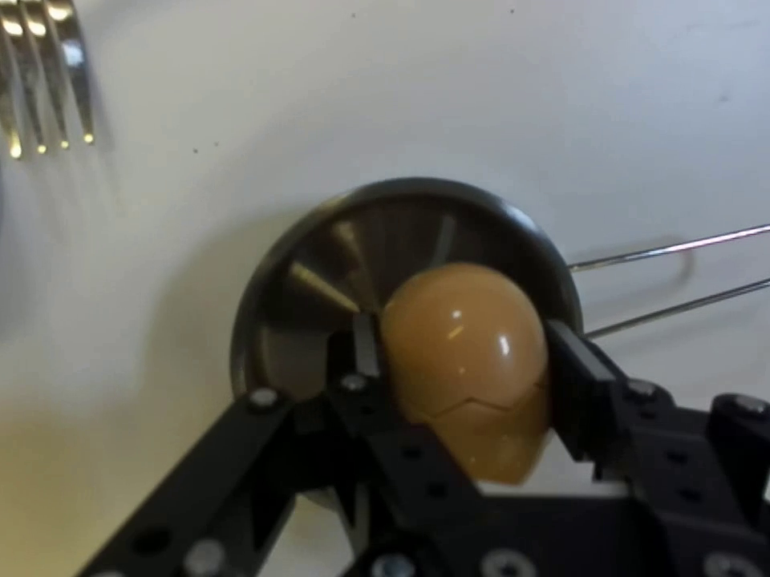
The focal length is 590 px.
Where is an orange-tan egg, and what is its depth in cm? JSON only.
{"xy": [462, 320], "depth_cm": 14.5}
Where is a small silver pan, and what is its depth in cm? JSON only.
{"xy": [387, 228], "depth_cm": 17.6}
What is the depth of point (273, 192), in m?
0.17
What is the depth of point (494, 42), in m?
0.17
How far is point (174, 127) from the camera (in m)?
0.17
